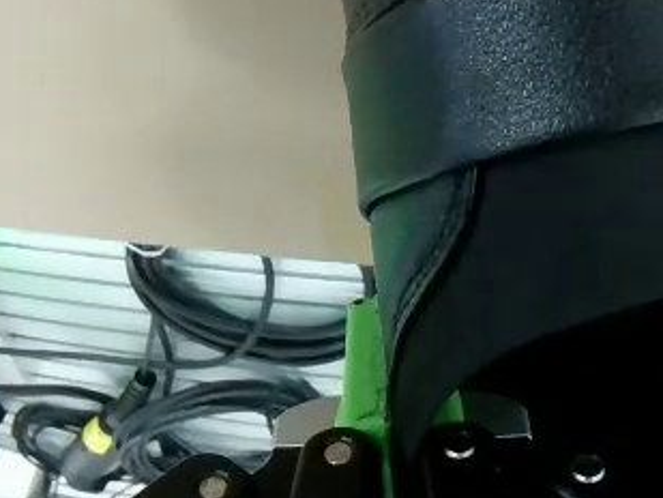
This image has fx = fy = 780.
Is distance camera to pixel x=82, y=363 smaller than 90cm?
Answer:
yep
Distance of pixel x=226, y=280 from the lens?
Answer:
approx. 53.0cm
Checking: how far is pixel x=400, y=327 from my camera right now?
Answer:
approx. 10.6cm
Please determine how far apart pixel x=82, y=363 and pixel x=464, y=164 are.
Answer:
approx. 59.5cm
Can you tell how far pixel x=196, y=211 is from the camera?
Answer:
approx. 27.4cm
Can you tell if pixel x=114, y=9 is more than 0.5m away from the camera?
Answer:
nope
